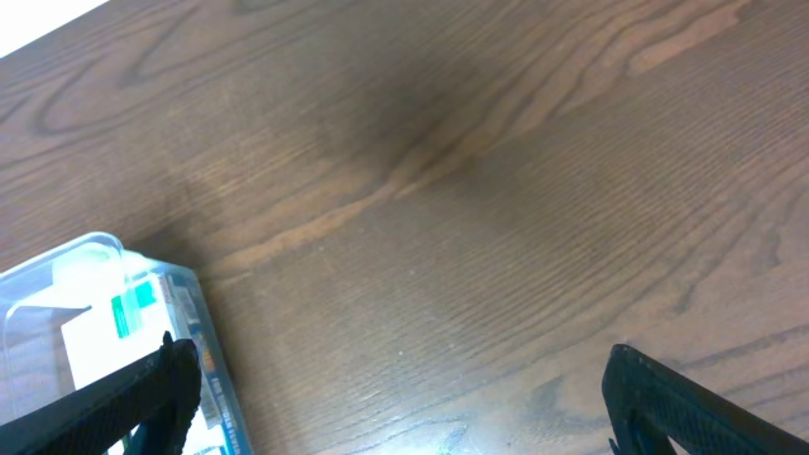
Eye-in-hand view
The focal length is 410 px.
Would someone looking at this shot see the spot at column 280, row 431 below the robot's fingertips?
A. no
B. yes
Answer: B
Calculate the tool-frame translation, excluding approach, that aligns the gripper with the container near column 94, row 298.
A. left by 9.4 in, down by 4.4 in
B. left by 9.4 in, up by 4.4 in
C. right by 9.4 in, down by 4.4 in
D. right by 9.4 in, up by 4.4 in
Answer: A
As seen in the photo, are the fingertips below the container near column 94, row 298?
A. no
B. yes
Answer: B
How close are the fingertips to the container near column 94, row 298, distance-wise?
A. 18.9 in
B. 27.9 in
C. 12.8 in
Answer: C
